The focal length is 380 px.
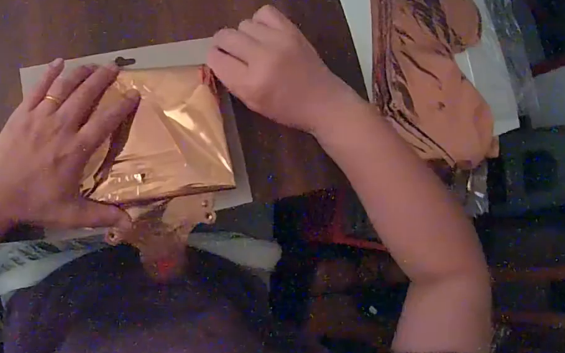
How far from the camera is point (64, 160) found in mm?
258

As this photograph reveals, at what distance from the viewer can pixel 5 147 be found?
0.236 meters

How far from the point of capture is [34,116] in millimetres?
255

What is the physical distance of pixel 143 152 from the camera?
31.3 centimetres

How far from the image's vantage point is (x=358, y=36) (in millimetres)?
428

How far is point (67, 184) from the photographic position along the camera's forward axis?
0.865 ft

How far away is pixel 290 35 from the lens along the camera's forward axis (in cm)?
30.8

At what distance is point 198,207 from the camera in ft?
1.115

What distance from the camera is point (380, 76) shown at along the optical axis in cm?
43.7
